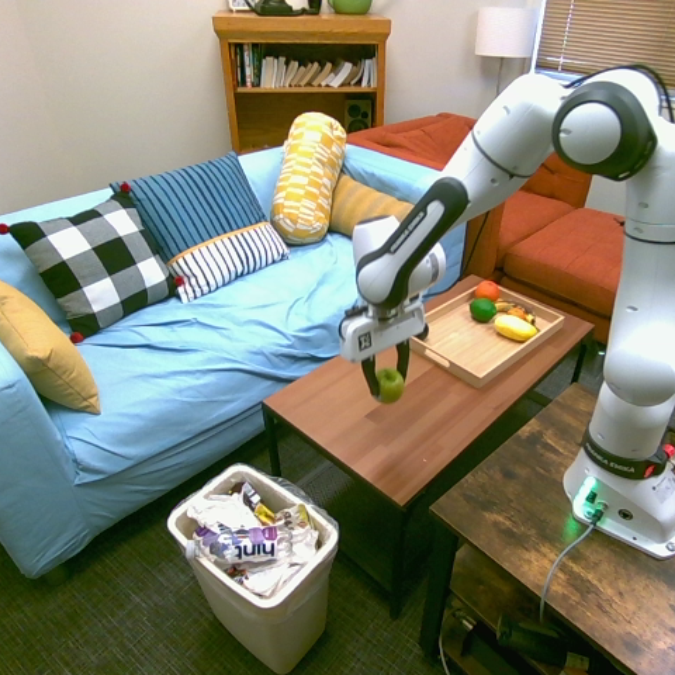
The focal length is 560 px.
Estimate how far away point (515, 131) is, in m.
0.755
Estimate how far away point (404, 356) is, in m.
1.155
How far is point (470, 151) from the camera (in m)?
0.804
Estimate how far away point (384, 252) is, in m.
0.891
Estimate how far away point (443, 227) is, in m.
0.829
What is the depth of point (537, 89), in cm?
72.9
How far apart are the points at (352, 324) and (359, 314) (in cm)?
2.6
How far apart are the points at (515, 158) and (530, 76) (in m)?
0.103
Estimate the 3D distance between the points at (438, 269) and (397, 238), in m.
0.134
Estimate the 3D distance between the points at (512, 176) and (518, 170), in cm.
1.9
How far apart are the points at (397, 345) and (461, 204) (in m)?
0.409
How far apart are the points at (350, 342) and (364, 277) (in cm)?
16.7
